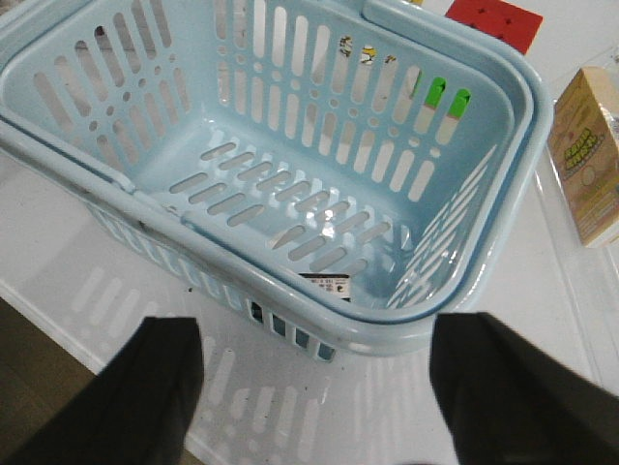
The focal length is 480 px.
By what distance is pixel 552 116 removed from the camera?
28.7 centimetres

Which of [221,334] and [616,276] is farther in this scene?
[616,276]

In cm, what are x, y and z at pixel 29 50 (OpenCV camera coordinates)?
(-16.8, -10.3, 29.2)

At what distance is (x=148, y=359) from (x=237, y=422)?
29.2 cm

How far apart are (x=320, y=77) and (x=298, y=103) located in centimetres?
3.5

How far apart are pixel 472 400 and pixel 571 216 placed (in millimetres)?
454

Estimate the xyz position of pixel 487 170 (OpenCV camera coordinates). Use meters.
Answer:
(0.111, -0.031, 0.292)

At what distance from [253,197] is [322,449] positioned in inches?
8.77

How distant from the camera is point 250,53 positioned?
41.1 centimetres

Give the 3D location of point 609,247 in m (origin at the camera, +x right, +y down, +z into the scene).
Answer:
(0.290, 0.025, 0.459)

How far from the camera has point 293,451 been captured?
13.86 inches

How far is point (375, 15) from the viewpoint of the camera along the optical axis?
0.33 meters

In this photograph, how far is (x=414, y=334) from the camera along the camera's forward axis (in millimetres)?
208

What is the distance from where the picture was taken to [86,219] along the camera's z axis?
0.43m

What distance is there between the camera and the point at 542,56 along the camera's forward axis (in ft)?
1.96

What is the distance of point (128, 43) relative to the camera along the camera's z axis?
1.200 ft

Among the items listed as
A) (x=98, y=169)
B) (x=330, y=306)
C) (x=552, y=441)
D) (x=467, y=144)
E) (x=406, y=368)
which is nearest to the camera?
(x=552, y=441)

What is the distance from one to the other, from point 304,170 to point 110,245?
191 millimetres

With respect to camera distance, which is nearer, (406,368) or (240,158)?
(406,368)

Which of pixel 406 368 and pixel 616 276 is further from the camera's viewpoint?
pixel 616 276

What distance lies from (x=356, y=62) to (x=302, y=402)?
0.864 ft

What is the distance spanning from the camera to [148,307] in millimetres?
398

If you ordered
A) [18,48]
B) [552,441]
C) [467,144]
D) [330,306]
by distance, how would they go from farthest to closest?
[467,144] > [18,48] > [330,306] > [552,441]
